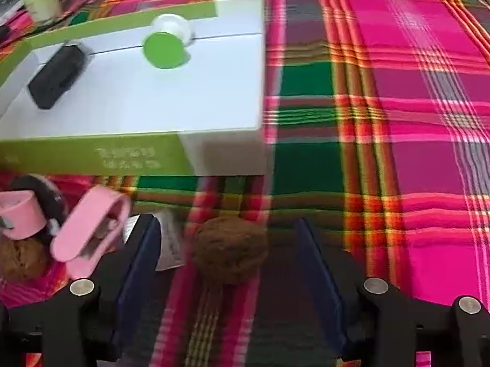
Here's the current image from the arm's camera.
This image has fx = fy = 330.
Pulling the cloth at (420, 134) toward the side edge of the photo it's closest to: left or right? -> Right
Where should a highlight box go to cover the cloth at (420, 134), left or right? -> Right
